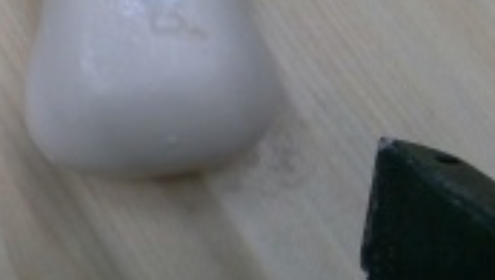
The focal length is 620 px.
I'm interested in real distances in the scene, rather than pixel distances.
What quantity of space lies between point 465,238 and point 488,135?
0.089 metres

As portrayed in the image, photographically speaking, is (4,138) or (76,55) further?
(4,138)

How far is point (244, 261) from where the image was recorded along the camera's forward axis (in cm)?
14.1

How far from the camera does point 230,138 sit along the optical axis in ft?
0.410

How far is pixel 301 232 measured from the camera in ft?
0.480

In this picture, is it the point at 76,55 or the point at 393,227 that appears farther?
the point at 76,55

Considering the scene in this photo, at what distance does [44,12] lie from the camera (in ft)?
0.403

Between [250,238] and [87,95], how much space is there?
0.169 ft

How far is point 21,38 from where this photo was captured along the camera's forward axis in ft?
0.469

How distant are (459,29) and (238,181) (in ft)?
0.229

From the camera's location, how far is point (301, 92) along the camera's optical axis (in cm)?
15.6

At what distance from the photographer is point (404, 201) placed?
0.093 meters

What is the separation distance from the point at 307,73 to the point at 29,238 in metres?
0.077

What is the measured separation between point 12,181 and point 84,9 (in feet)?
0.145

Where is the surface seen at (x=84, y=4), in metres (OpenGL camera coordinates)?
(-0.032, 0.027, -0.117)

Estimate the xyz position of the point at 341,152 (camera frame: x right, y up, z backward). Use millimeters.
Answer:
(21, -3, -154)

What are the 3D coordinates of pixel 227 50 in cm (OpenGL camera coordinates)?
(-0.4, 1.7, -12.1)

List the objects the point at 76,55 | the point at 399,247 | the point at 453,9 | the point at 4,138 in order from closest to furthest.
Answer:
1. the point at 399,247
2. the point at 76,55
3. the point at 4,138
4. the point at 453,9

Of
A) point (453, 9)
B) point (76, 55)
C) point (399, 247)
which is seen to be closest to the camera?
point (399, 247)

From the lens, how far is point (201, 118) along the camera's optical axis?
120 mm

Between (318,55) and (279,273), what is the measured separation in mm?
54

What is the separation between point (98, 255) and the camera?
0.134m
